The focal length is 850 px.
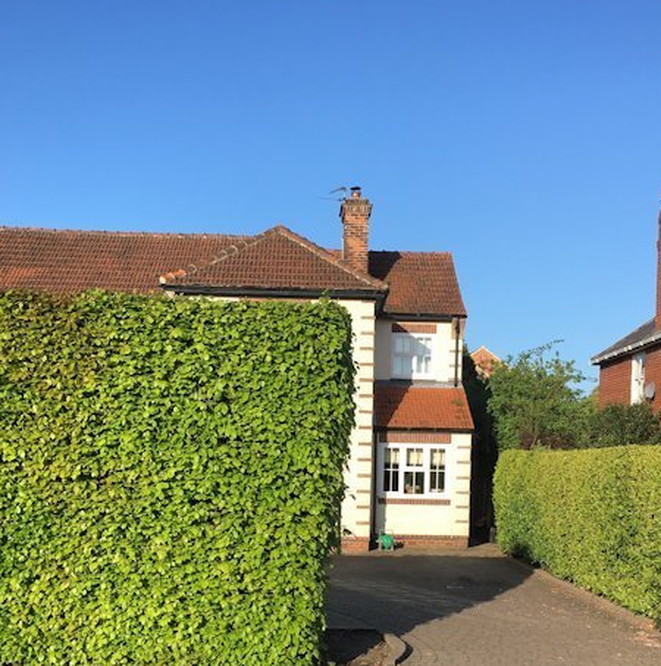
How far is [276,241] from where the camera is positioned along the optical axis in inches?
852

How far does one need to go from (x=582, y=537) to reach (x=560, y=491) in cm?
149

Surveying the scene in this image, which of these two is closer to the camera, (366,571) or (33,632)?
(33,632)

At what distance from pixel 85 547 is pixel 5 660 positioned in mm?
1342

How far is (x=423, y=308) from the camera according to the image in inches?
937

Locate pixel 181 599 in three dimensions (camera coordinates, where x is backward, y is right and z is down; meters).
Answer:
(-8.01, -1.42, 2.53)

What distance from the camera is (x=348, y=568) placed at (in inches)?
713

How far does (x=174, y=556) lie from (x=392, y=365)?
1607cm

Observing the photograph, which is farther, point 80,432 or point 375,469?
point 375,469

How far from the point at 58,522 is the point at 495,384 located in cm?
1996

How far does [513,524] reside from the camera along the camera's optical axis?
20.3m

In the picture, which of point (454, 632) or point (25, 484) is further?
point (454, 632)

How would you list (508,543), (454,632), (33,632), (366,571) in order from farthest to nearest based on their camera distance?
1. (508,543)
2. (366,571)
3. (454,632)
4. (33,632)

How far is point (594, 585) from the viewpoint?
44.7 feet

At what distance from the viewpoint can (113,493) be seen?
8020 millimetres

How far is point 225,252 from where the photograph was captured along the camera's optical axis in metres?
21.0

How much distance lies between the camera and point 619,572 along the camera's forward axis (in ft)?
40.8

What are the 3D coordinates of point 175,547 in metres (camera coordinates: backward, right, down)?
(-8.00, -1.47, 2.04)

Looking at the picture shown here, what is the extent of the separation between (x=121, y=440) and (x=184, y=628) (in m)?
1.88

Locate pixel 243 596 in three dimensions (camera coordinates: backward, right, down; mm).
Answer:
(-8027, -836, 2514)

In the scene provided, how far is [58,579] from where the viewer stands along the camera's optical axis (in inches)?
315

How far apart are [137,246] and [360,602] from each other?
14528mm

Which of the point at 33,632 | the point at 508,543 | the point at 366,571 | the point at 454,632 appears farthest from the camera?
the point at 508,543
